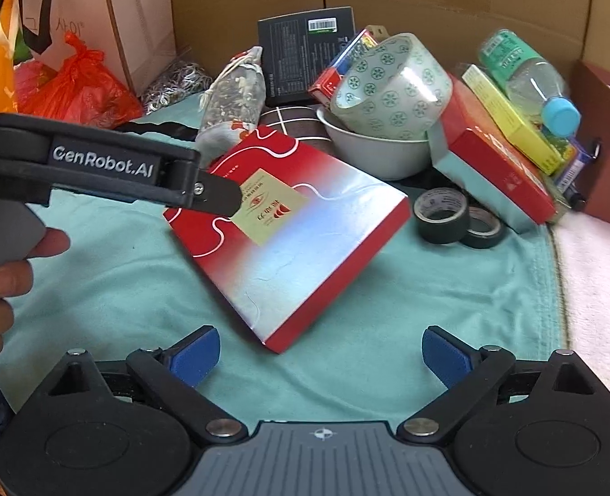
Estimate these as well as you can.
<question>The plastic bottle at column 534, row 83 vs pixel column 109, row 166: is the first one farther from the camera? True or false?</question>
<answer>True.</answer>
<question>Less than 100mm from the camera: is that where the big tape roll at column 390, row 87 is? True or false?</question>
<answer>False.</answer>
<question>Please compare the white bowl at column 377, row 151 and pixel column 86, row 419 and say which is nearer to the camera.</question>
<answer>pixel column 86, row 419</answer>
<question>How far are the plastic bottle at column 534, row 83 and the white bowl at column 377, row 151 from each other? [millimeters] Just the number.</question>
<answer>146</answer>
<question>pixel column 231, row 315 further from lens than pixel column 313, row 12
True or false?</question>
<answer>False.</answer>
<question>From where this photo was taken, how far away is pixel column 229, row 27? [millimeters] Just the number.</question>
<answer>428</answer>
